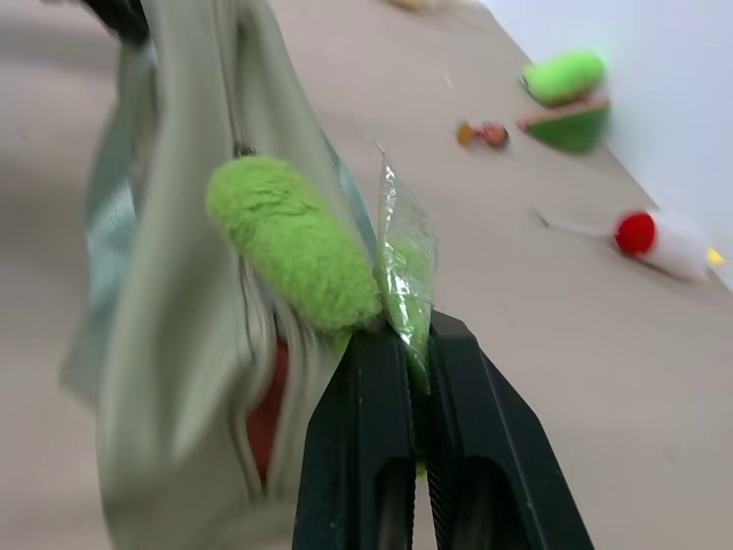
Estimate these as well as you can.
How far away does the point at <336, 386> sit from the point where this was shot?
It's 71 millimetres away.
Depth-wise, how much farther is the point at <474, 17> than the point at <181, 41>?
The gap is 630 millimetres.
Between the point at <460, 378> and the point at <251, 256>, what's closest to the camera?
That would be the point at <460, 378>.
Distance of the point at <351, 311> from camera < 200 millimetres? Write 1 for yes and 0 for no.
1
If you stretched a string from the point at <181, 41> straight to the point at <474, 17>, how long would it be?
Looks like 772 millimetres.
